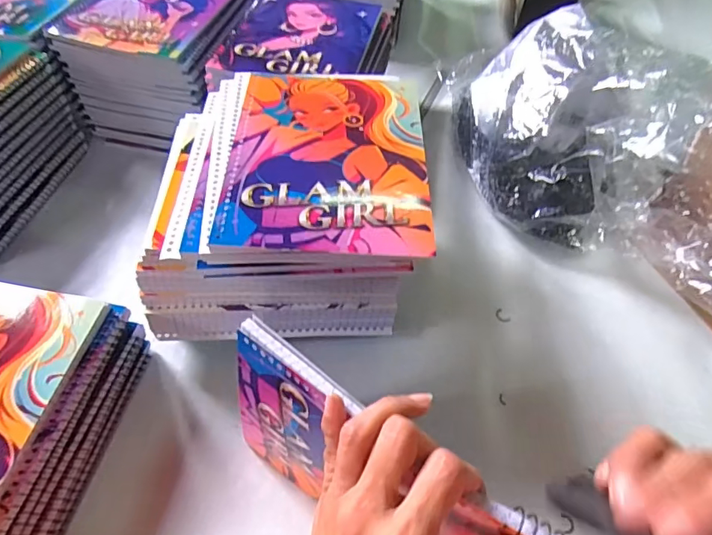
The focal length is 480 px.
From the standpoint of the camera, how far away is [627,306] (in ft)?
1.520

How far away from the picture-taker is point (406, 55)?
0.777 m

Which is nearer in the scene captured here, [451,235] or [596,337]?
[596,337]

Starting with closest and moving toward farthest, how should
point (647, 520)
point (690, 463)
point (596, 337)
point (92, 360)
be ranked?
point (647, 520)
point (690, 463)
point (92, 360)
point (596, 337)

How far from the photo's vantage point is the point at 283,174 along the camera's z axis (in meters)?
0.345

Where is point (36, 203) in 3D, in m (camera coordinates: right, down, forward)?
(-0.330, -0.066, 0.497)

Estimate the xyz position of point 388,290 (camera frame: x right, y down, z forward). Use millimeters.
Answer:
(26, 18, 383)

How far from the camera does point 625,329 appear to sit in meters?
0.448

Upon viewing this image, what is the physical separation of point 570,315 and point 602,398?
83 mm

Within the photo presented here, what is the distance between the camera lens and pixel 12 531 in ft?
0.910

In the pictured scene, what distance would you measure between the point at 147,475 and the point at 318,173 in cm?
25.4

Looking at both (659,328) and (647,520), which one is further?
(659,328)

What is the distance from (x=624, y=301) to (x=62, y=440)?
0.484 metres

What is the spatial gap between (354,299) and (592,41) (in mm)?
369

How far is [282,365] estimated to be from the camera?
0.263 metres

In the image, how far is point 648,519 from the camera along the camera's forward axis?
179mm

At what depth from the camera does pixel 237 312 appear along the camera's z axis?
0.383 m

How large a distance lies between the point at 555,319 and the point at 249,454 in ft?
0.986

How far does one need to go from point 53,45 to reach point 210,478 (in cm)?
46.2

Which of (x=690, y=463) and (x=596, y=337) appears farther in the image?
(x=596, y=337)

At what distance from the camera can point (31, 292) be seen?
0.350m

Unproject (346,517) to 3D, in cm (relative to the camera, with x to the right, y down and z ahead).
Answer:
(-0.4, 11.2, 21.5)

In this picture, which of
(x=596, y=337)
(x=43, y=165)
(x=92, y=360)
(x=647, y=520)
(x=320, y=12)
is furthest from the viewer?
(x=320, y=12)
